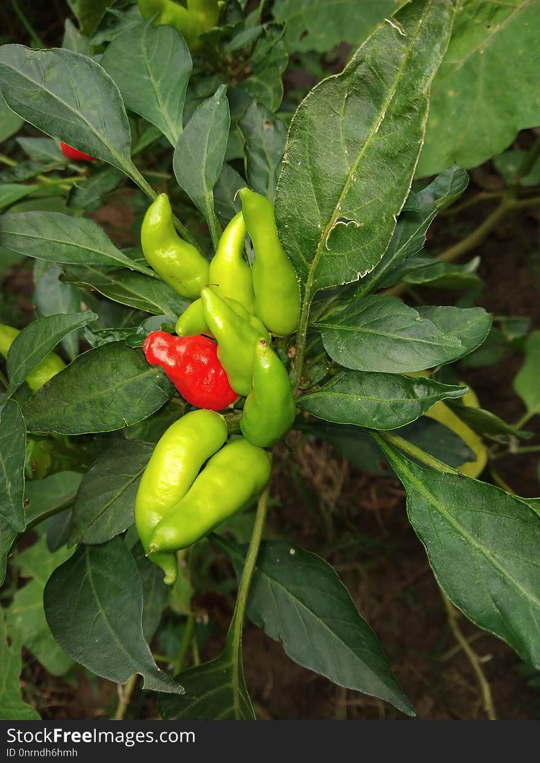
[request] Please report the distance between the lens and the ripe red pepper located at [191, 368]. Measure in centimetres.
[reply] The depth is 29.4 centimetres.
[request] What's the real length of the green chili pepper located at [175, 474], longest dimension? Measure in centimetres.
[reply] About 4.3 centimetres.
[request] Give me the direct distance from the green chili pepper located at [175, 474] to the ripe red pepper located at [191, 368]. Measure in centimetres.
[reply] About 3.3 centimetres.
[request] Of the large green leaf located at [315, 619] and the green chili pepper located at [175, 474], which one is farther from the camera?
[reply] The large green leaf lies farther out.
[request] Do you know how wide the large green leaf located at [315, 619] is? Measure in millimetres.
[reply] Just about 29 millimetres.
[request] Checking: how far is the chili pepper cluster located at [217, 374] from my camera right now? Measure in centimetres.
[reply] Around 29.6 centimetres.
